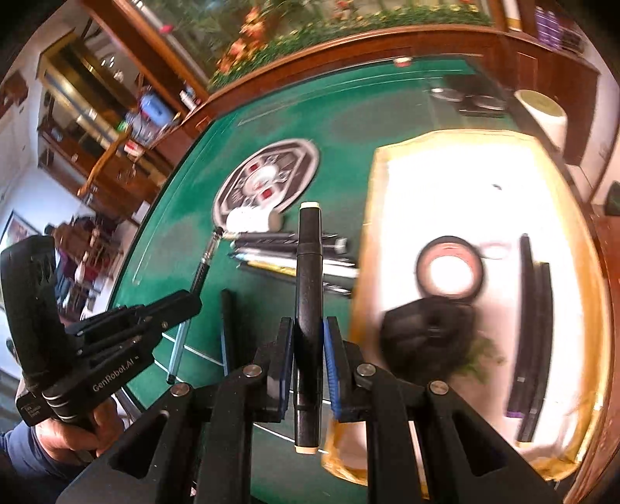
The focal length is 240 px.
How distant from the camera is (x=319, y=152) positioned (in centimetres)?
32.8

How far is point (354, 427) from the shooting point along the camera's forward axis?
14.9 centimetres

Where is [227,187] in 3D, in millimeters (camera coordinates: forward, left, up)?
(395, 146, 131)

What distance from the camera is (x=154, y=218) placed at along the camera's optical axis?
51.9cm

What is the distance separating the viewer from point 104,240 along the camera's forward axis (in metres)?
2.513

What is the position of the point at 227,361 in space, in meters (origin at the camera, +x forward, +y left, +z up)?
(0.214, 0.082, -0.102)

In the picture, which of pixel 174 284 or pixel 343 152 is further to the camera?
pixel 174 284

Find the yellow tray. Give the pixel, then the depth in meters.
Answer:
(372, 202), 0.198 meters

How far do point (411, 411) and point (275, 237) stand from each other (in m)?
0.211

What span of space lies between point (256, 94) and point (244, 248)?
1.364 m

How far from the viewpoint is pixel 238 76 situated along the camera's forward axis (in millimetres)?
1096

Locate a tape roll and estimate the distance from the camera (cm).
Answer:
[450, 268], 17.1 cm

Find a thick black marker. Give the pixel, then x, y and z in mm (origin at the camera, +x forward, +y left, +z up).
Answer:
(308,271), at (129, 0, -6)

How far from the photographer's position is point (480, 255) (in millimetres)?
157

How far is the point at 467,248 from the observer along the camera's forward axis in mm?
160

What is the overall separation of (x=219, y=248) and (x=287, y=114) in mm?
340

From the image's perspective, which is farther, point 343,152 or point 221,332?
point 343,152

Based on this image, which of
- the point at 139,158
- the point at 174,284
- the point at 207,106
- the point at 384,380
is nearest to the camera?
the point at 384,380

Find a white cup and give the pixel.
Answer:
(543, 109)

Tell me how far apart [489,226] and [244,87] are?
151.3cm

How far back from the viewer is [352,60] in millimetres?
877
